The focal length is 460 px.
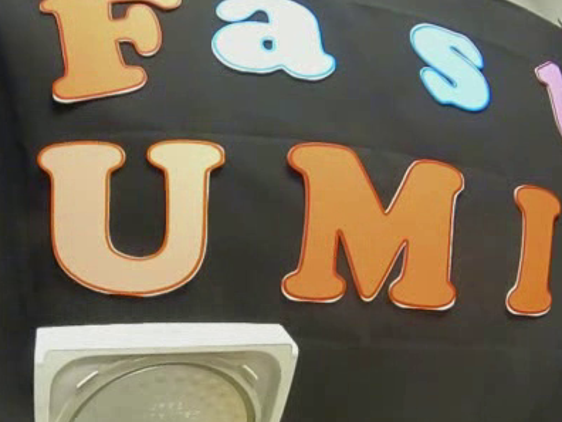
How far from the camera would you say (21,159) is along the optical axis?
79.0 centimetres

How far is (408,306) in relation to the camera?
83.3cm

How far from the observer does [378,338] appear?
32.10 inches

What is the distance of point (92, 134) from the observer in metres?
0.783

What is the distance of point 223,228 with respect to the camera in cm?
79.0

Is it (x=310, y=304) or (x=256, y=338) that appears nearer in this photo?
(x=256, y=338)

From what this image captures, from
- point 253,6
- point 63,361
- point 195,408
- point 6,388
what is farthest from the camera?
point 253,6

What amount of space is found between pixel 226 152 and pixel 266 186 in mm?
96

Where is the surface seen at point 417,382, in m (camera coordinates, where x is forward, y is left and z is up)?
(0.824, -0.298, -0.344)

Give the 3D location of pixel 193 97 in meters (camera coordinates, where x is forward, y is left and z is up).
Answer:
(0.814, 0.142, 0.239)

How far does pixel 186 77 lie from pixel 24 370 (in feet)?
2.426

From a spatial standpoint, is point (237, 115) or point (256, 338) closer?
point (256, 338)

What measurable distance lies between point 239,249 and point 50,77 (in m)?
0.525

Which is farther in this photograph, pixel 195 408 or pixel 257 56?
pixel 257 56

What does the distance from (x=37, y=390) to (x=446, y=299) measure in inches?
30.18

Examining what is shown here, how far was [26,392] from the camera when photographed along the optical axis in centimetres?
73.8

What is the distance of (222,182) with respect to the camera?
79.8 centimetres

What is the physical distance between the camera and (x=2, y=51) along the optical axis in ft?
2.596

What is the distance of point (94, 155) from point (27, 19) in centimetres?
40.4

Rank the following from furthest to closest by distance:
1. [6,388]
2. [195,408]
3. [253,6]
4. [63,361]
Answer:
1. [253,6]
2. [6,388]
3. [195,408]
4. [63,361]

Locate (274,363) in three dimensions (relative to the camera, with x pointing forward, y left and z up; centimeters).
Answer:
(38.5, 0.0, -14.9)

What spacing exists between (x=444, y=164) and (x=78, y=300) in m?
0.787

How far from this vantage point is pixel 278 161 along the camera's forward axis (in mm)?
820
